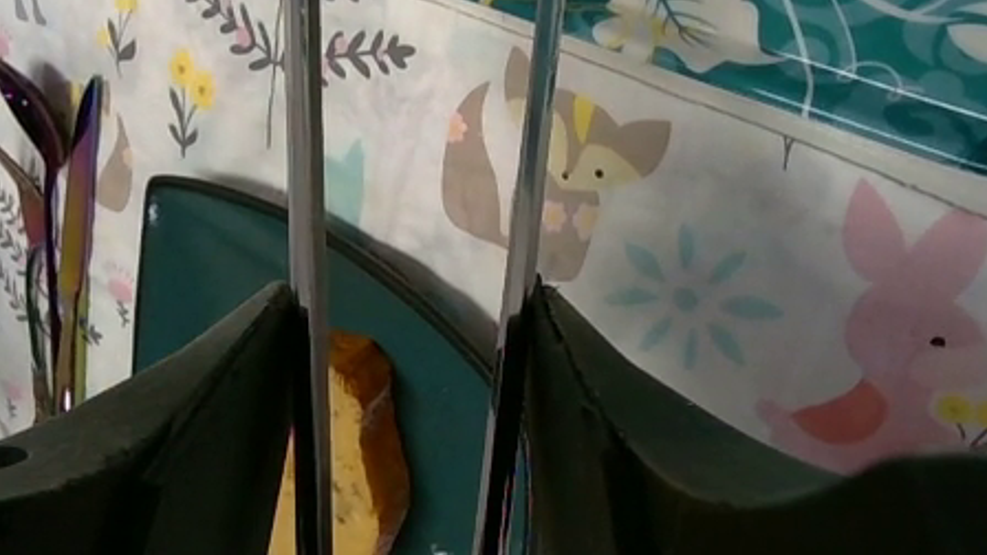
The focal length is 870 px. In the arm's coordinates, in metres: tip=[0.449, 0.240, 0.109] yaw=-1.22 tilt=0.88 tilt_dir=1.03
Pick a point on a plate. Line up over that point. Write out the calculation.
Plate: pixel (212, 238)
Spot straight below the gripper: (640, 206)
Error right in the picture ≈ -0.146 m
Error up in the picture ≈ -0.031 m
Picture right, in the arm's axes = (cos(yaw), sin(yaw)) = (cos(-1.22), sin(-1.22)) = (0.344, -0.939)
Picture up, in the arm's axes = (-sin(yaw), cos(yaw)) = (0.939, 0.344)
Move = error right × picture right + error up × picture up = -0.146 × (0.344, -0.939) + (-0.031) × (0.939, 0.344) = (-0.079, 0.126) m
New position = tip + move = (0.449, 0.240) + (-0.079, 0.126) = (0.370, 0.366) m
Length of the move = √((-0.079)² + 0.126²) = 0.149 m
Lined up to begin with (within 0.02 m)? 0.149 ≥ 0.02, so no
